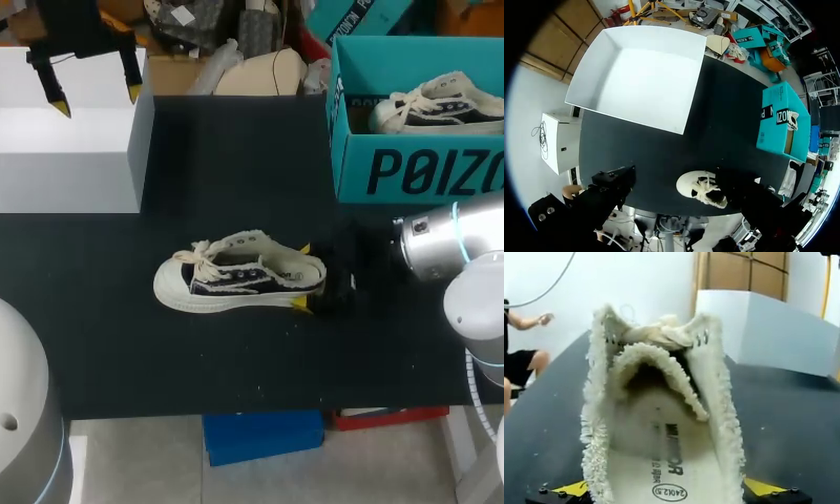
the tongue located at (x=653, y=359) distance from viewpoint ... 11.7 cm
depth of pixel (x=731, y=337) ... 38.9 cm
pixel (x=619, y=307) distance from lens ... 141.1 cm
